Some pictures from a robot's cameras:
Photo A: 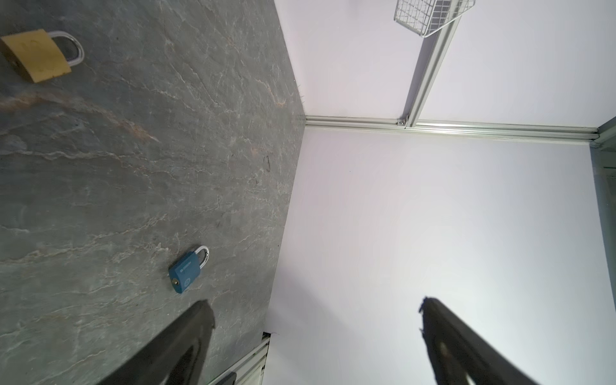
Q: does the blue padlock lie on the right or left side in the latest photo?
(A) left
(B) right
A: A
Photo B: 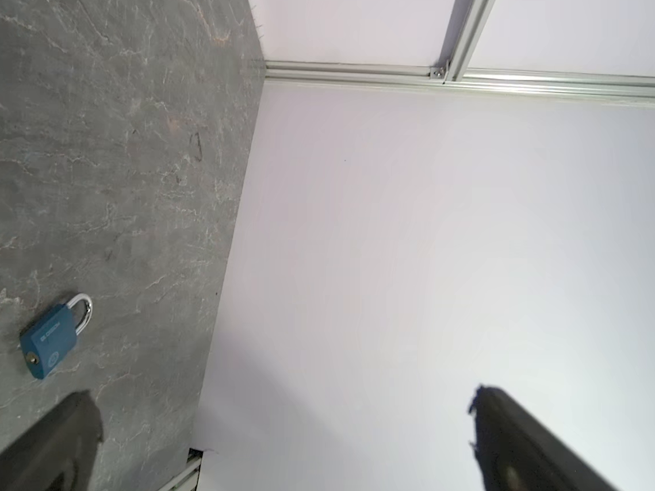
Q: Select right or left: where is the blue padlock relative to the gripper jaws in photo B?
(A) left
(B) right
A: A
